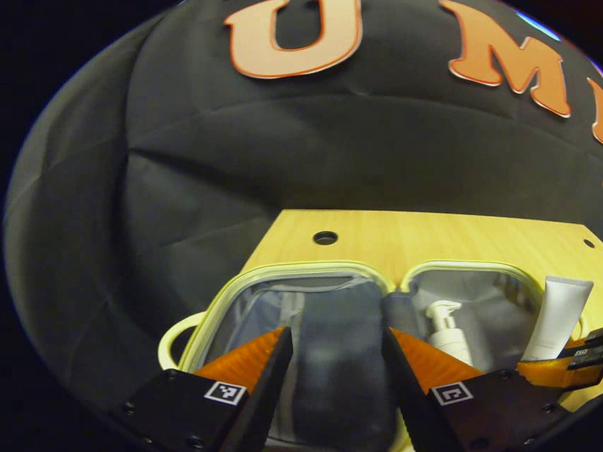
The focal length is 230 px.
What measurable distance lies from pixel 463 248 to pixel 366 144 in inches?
13.56

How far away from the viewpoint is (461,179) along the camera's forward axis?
1.449 ft

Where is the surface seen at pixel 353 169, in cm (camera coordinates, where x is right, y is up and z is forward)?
(11.6, 15.2, 50.1)

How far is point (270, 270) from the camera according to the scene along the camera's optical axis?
12.72 inches

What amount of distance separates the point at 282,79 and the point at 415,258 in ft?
1.662

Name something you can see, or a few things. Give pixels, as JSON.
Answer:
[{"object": "tube", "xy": [558, 318]}, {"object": "bottle", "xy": [449, 332]}]

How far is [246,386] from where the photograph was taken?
0.073 metres

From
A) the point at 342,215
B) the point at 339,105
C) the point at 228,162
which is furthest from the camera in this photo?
the point at 342,215

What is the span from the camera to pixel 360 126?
42.1 centimetres

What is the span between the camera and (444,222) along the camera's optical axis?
0.511 meters

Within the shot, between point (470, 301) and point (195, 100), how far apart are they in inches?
28.95

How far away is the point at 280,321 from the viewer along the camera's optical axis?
0.274 metres

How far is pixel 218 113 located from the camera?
0.444 metres

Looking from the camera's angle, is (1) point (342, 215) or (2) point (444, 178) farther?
(1) point (342, 215)

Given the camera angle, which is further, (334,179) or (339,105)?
(334,179)

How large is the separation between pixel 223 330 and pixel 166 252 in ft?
1.610

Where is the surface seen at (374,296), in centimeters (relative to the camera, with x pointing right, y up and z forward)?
(9.5, -10.6, 27.6)

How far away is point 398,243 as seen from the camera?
0.461 m
